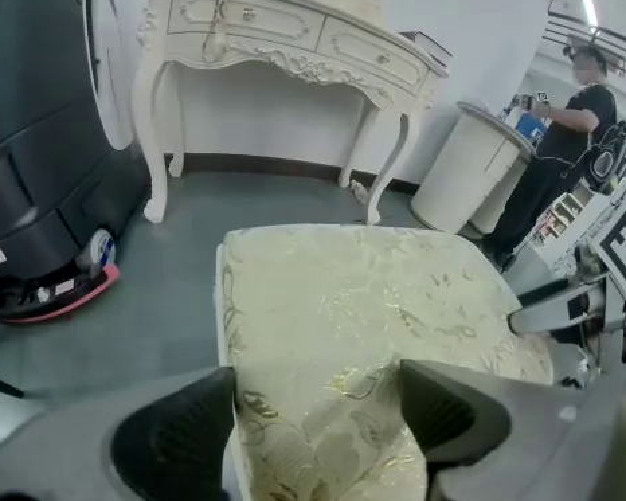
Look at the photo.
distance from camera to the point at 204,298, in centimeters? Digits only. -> 49.3
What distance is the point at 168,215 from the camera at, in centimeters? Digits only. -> 65.8
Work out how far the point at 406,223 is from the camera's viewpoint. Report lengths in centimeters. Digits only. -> 119.6
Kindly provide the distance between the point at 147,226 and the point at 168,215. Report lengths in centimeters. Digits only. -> 9.0
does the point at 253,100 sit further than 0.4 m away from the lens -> Yes.
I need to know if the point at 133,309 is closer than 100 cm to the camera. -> Yes.
